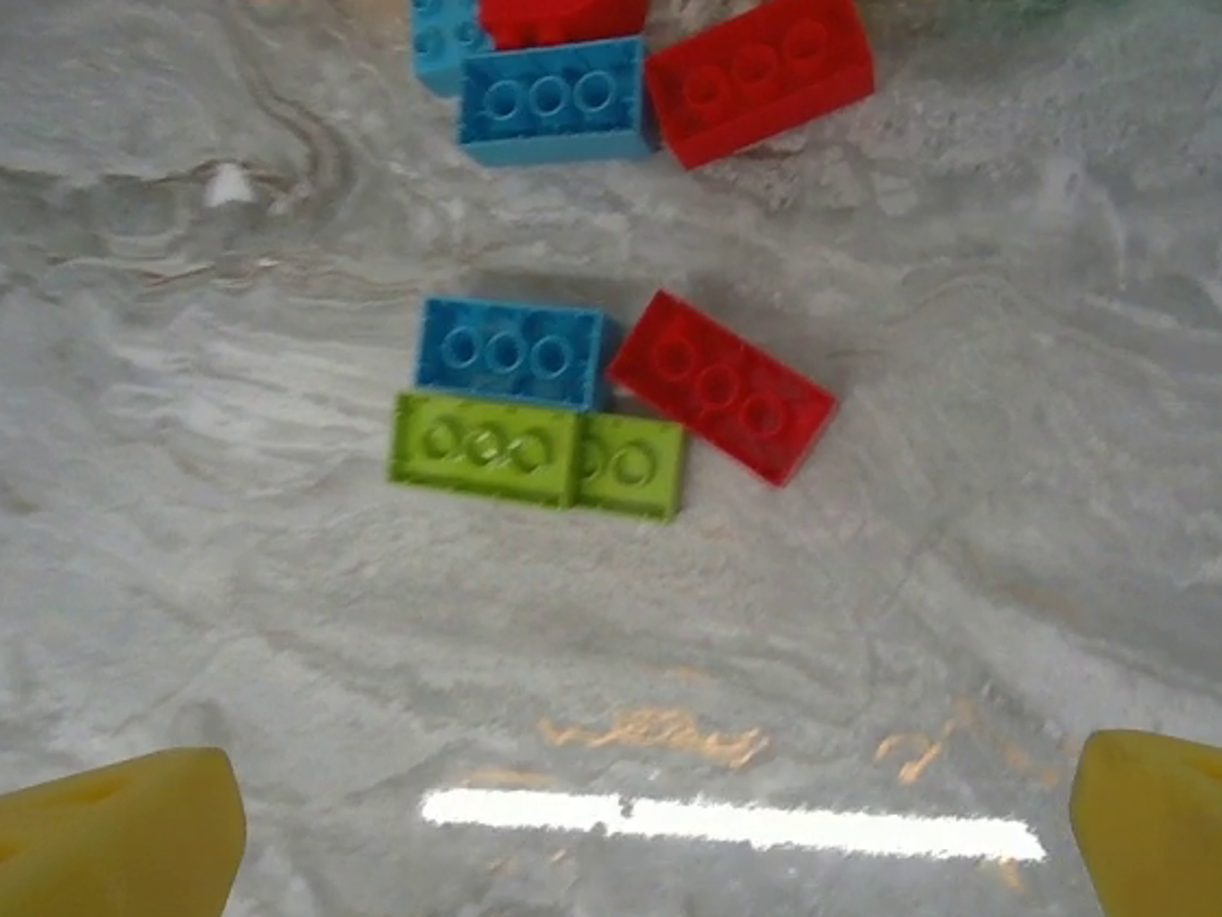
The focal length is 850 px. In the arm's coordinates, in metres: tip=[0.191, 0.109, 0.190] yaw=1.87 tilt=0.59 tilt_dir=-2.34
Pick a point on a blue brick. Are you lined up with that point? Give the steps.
Blue brick: at (565, 103)
Going straight down, the gripper lands at: (834, 607)
Error right in the image ≈ -0.075 m
Error up in the image ≈ 0.162 m
Image right, in the arm's axes = (cos(yaw), sin(yaw)) = (cos(1.87), sin(1.87)) = (-0.295, 0.956)
Image up, in the arm's axes = (-sin(yaw), cos(yaw)) = (-0.956, -0.295)
Move = error right * image right + error up * image up = -0.075 * (-0.295, 0.956) + 0.162 * (-0.956, -0.295) = (-0.133, -0.119) m
Goal = tip + move = (0.191, 0.109) + (-0.133, -0.119) = (0.058, -0.010) m
Length of the move = sqrt((-0.133)^2 + (-0.119)^2) = 0.178 m
Lined up (within 0.02 m)? 0.178 >= 0.02, so no
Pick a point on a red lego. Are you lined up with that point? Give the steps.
Red lego: at (680, 360)
Going straight down, the gripper lands at: (834, 607)
Error right in the image ≈ -0.040 m
Error up in the image ≈ 0.076 m
Image right, in the arm's axes = (cos(yaw), sin(yaw)) = (cos(1.87), sin(1.87)) = (-0.295, 0.956)
Image up, in the arm's axes = (-sin(yaw), cos(yaw)) = (-0.956, -0.295)
Move = error right * image right + error up * image up = -0.040 * (-0.295, 0.956) + 0.076 * (-0.956, -0.295) = (-0.061, -0.061) m
Goal = tip + move = (0.191, 0.109) + (-0.061, -0.061) = (0.130, 0.048) m
Length of the move = sqrt((-0.061)^2 + (-0.061)^2) = 0.086 m
Lined up (within 0.02 m)? 0.086 >= 0.02, so no
